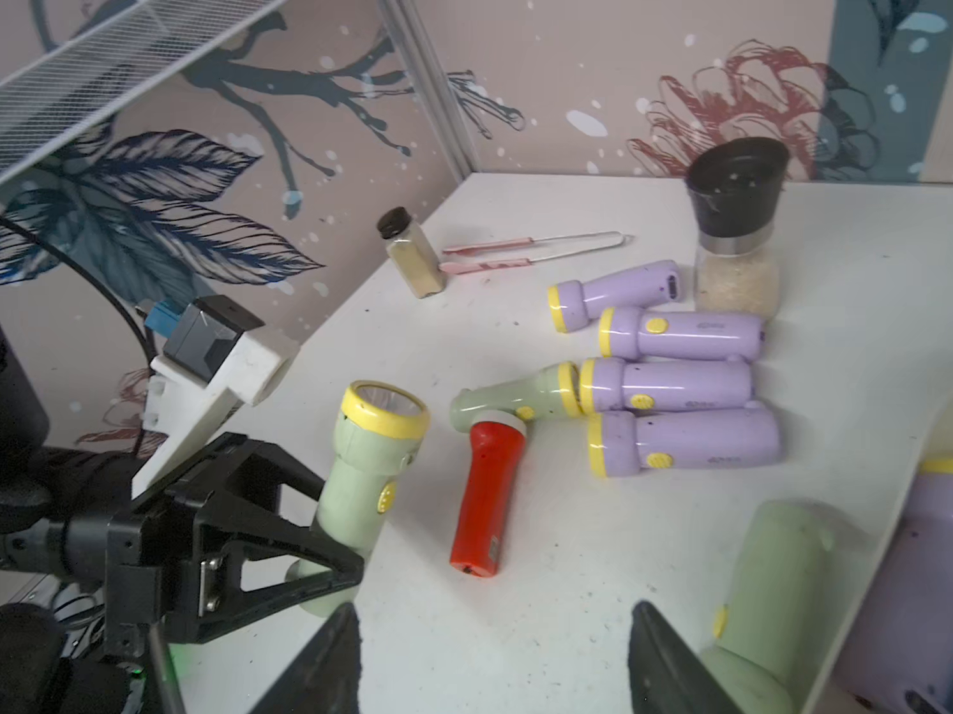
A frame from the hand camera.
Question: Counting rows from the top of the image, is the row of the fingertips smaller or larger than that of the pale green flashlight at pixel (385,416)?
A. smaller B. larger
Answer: B. larger

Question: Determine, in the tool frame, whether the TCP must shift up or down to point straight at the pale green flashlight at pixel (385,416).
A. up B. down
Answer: B. down

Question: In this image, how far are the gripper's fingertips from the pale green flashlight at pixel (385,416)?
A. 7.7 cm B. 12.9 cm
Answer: B. 12.9 cm

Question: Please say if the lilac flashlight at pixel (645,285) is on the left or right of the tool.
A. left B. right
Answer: B. right

